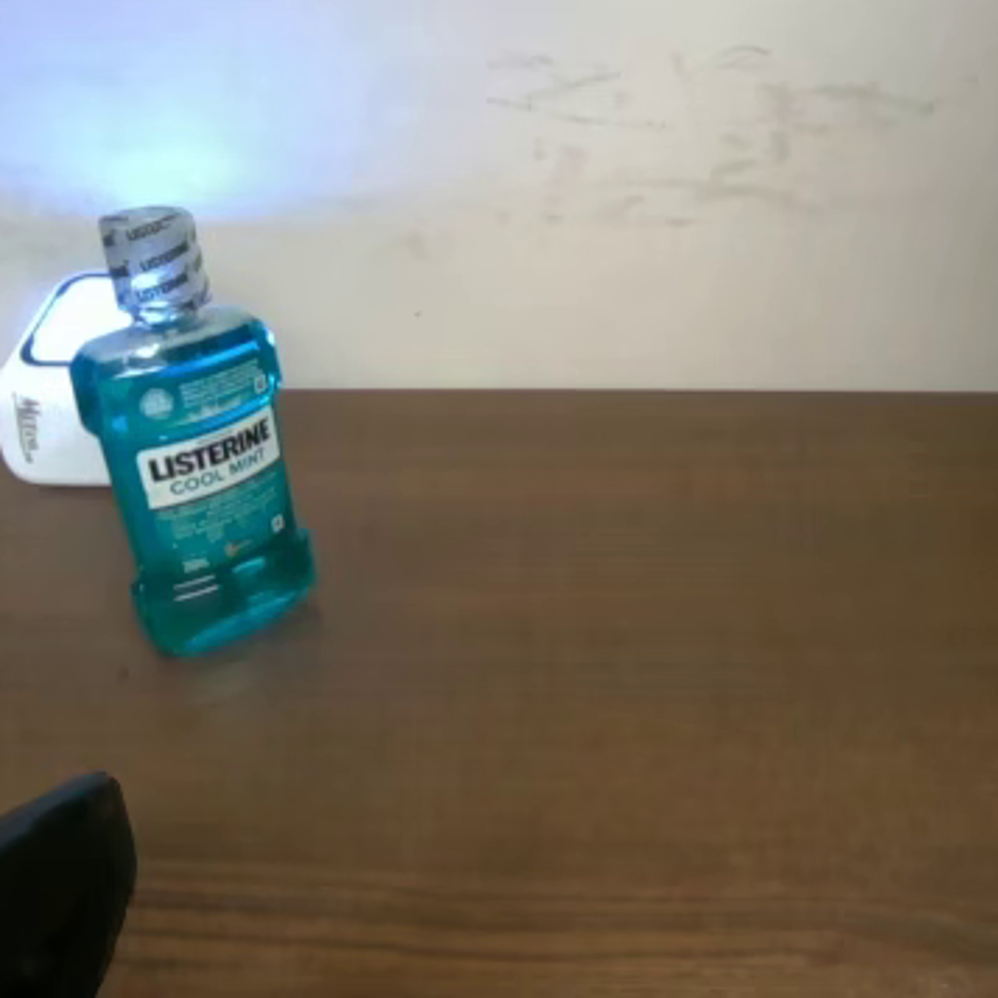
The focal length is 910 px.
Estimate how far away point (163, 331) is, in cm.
33.5
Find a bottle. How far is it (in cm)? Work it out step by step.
Location: (174, 378)
Opposite edges: (128, 210), (250, 631)
Size in the image = √((250 − 128)² + (631 − 210)²) = 438 px
Actual size ≈ 17.4 cm
Depth = focal length × actual size ÷ size in the image = 910 × 17.4 ÷ 438 = 36.2 cm
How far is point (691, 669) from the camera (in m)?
0.38
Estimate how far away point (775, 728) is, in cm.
35.1
